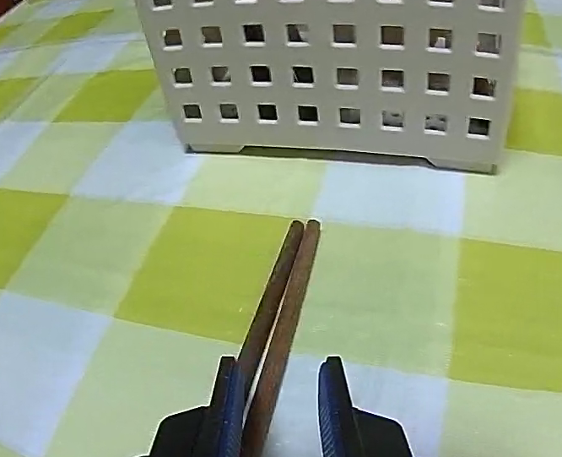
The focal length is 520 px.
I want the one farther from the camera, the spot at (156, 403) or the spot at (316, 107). spot at (316, 107)
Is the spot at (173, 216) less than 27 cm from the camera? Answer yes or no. Yes.
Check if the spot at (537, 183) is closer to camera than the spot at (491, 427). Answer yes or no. No.
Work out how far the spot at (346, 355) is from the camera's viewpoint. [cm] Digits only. 15.5
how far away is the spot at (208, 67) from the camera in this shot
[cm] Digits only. 20.0
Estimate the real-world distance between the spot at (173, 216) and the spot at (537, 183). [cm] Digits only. 15.1
